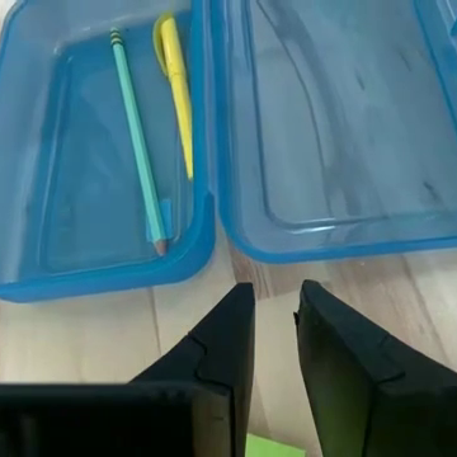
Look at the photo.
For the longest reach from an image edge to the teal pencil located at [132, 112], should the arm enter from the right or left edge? Right
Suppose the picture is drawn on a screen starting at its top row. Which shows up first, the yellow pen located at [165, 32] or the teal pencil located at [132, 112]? The yellow pen
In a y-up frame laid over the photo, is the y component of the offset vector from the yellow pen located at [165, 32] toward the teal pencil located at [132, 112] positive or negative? Negative
